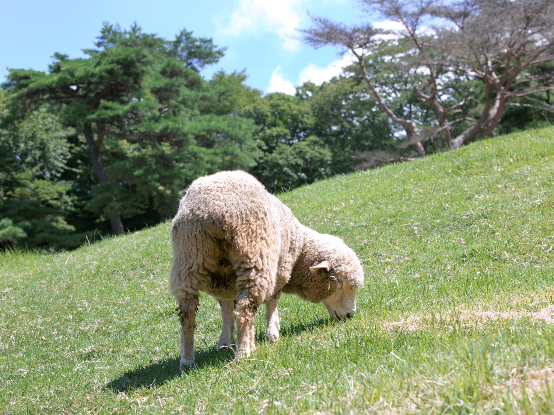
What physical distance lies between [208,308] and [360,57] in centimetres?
2074

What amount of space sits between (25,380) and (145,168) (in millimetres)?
18016

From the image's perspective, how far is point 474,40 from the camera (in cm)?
1896

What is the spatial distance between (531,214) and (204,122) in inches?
763

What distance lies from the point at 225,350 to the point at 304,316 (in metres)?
1.51

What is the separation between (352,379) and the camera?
2.73m

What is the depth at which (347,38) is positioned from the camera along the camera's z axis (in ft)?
76.0

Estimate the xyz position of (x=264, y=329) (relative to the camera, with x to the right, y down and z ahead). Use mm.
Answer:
(-155, 1491, 5439)

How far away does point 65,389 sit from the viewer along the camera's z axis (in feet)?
14.2

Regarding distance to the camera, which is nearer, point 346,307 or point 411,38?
point 346,307

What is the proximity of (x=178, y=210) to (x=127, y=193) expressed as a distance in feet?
67.0

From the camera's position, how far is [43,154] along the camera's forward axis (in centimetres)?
2607

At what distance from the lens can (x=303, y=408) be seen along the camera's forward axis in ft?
8.51

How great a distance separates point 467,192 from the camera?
896 cm

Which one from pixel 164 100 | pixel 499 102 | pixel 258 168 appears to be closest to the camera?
pixel 499 102

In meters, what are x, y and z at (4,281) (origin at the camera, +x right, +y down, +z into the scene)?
(-5.59, 1.53, 9.02)

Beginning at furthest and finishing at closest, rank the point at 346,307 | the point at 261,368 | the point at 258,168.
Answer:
the point at 258,168 → the point at 346,307 → the point at 261,368

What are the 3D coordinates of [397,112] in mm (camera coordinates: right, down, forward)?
(10313, -8198, 38580)

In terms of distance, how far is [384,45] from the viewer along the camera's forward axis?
29.3 m

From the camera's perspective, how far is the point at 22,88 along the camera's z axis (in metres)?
21.2

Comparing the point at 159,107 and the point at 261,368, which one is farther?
the point at 159,107

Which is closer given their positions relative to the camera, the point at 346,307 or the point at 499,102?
the point at 346,307

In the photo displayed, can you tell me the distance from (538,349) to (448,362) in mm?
502
